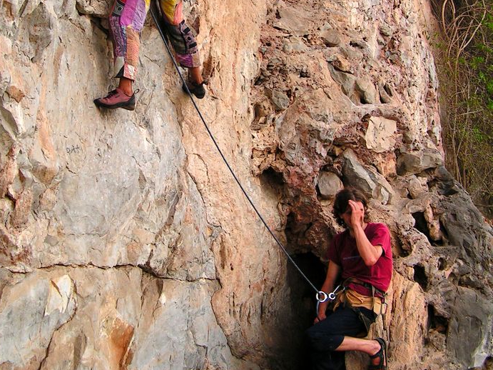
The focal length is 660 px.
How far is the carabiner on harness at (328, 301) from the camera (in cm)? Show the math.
Endpoints: (340, 284), (316, 315)
Real size ~ 27.1 cm
Size in the image = sqrt((340 - 316)**2 + (315 - 284)**2) = 39 px
Distance from the camera = focal length * real size / size in the image = 660 * 27.1 / 39 = 458.6 cm
